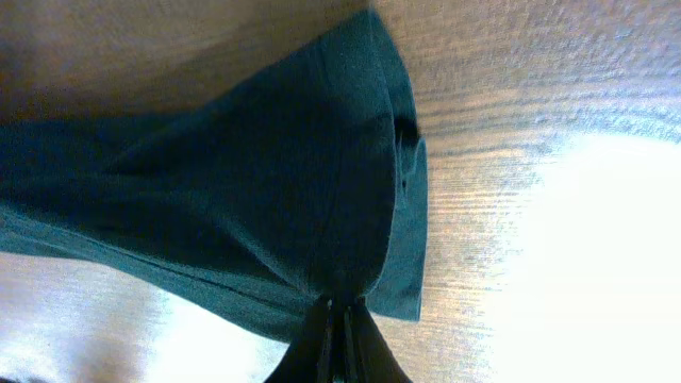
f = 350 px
Which one is farther, camera-wise: the spot at pixel [68, 111] or the spot at pixel [421, 307]?
=> the spot at pixel [68, 111]
Range to the spot at pixel [197, 222]? In m, please.
=> approx. 0.213 metres
For my depth test, please say which of the spot at pixel [595, 64] and the spot at pixel [566, 322] is the farther object.
=> the spot at pixel [566, 322]
The spot at pixel [164, 88] — depth? In m, please.
=> approx. 0.192 metres
